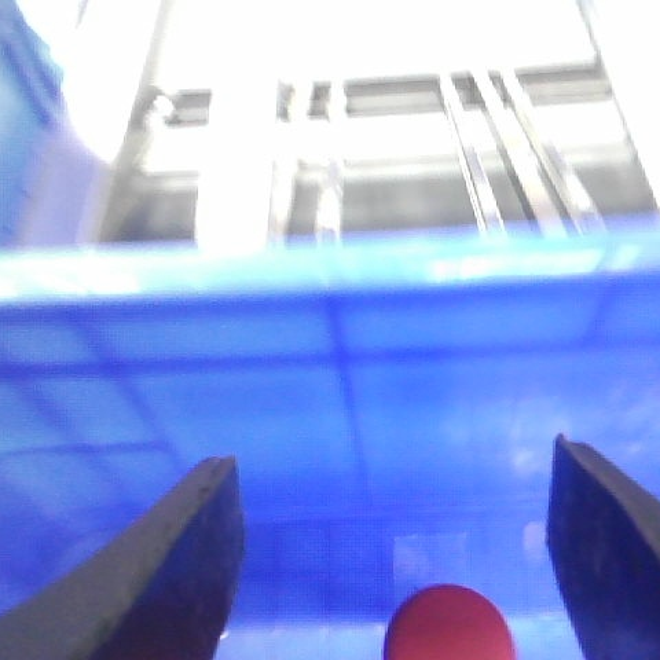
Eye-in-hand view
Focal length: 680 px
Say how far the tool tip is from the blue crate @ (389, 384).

93 millimetres

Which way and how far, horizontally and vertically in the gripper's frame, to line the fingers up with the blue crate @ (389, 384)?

1 millimetre to the left and 23 millimetres down

